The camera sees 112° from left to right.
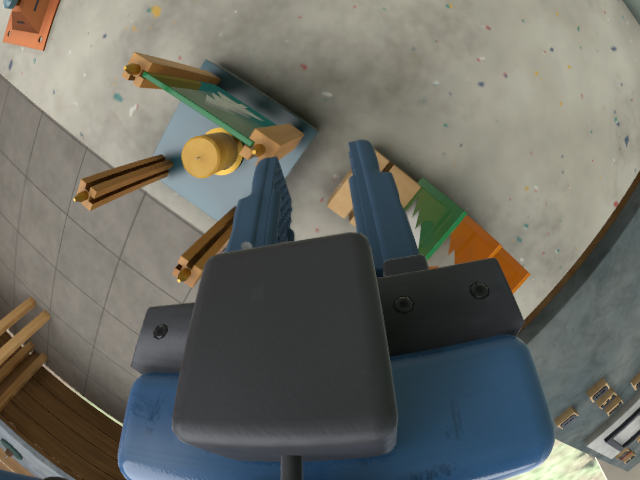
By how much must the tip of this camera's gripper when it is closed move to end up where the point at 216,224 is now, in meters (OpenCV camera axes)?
(-0.098, 0.018, 0.146)

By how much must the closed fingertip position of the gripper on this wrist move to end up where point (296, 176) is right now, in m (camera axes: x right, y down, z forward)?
(-0.026, -0.041, 0.218)

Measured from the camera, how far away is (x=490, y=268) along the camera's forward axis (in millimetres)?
70

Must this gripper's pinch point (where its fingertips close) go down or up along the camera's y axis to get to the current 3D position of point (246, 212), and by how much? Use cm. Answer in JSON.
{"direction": "down", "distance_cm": 2.2}

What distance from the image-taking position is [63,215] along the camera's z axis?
1.353 m

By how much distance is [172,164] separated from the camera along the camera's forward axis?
0.344 metres

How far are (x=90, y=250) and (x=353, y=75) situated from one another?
1663 mm

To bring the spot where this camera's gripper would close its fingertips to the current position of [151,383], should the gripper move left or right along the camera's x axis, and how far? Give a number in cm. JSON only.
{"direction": "left", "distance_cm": 3.9}

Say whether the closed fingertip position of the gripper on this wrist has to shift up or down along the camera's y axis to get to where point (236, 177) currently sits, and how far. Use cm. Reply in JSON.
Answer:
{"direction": "up", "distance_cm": 3.7}

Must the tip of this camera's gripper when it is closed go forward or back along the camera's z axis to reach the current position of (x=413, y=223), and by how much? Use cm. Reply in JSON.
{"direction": "forward", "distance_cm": 14.8}

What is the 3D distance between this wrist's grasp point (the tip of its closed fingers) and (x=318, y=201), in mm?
227

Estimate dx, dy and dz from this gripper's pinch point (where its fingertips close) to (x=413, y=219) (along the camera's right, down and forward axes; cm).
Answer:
(9.2, 1.2, 15.3)

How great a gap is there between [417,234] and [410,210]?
5.6 cm

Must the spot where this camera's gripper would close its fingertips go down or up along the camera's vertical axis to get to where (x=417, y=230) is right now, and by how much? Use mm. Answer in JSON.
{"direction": "down", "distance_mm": 24}

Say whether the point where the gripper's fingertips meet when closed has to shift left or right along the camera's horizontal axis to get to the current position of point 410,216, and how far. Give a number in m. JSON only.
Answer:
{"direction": "right", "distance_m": 0.092}

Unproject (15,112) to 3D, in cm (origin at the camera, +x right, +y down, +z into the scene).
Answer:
(-168.9, -70.7, 114.8)

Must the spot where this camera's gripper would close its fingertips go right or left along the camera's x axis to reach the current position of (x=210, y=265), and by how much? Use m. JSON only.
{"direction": "left", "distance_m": 0.019}

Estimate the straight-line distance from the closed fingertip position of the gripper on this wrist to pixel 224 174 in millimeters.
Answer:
214

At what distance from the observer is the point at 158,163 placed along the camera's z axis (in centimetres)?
31.9
